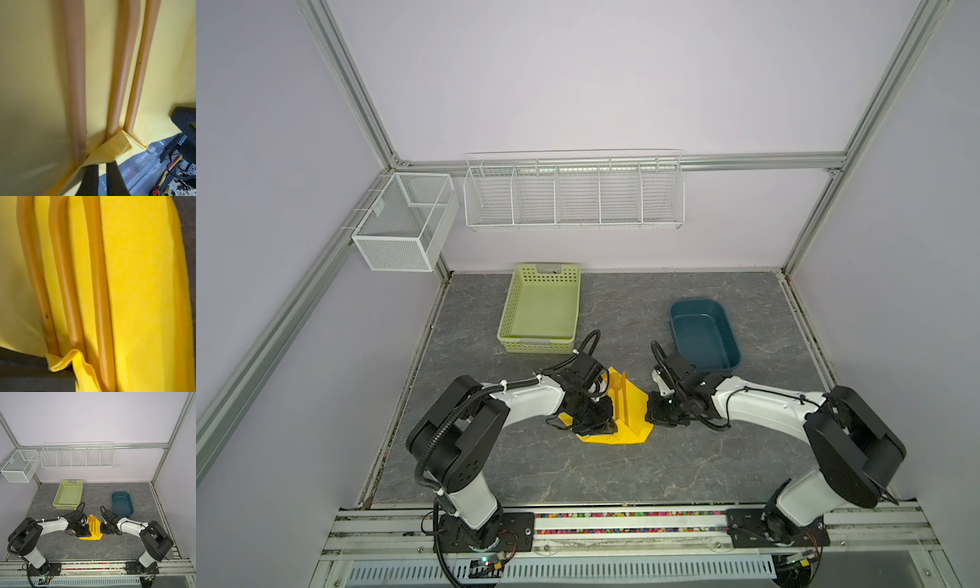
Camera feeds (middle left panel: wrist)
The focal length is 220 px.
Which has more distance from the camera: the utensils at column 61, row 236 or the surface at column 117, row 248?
The utensils at column 61, row 236 is more distant.
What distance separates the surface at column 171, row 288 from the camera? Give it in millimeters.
About 90 millimeters from the camera.
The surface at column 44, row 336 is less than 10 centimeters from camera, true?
no
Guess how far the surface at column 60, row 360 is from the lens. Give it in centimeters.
15.2 centimeters.
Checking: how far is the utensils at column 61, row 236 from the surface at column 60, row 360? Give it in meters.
Best guess: 0.071 meters.
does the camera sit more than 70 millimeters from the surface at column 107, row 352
yes
